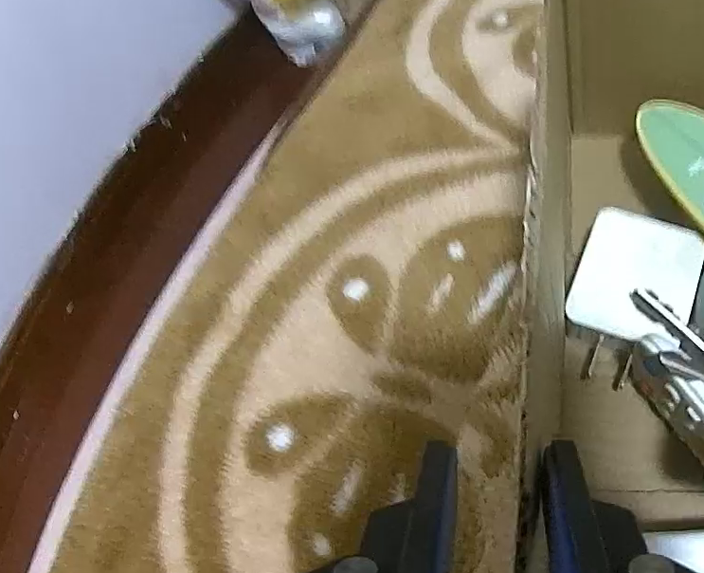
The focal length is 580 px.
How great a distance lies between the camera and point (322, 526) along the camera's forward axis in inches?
8.74

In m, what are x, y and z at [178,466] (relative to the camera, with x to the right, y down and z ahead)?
(-0.084, 0.081, 0.257)

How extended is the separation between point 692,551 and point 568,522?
0.10 meters

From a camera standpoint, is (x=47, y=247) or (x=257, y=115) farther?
(x=257, y=115)

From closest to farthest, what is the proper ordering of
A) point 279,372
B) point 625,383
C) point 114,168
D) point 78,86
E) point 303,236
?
point 625,383
point 279,372
point 303,236
point 78,86
point 114,168

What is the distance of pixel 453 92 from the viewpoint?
329 mm

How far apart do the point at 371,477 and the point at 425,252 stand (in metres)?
0.11

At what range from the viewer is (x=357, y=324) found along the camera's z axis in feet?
0.87

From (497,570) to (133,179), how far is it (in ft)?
3.41

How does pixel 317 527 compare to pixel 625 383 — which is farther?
pixel 317 527

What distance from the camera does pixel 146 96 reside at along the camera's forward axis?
41.12 inches

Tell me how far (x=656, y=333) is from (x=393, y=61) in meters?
0.26

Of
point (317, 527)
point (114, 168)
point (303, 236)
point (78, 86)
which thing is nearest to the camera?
point (317, 527)

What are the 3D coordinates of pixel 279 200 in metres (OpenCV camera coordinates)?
(-0.042, -0.048, 0.326)

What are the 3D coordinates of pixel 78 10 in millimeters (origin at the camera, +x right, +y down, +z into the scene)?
(-493, -455, 838)

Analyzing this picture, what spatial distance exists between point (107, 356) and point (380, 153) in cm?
80.1

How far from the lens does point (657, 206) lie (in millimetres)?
226

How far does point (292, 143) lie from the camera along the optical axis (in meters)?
0.35

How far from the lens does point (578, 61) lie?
218 mm

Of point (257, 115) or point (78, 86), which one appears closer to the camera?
point (78, 86)

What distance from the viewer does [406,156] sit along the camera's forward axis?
312mm

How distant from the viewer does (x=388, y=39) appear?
0.39 meters

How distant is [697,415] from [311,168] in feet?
0.81
